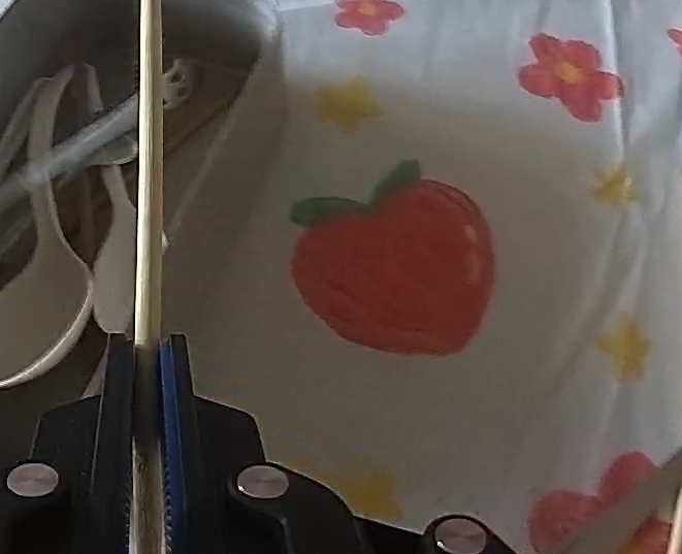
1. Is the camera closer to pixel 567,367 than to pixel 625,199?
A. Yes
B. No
A.
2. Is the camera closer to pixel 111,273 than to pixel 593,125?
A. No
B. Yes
B.
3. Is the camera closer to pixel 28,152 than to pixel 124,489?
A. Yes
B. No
B.
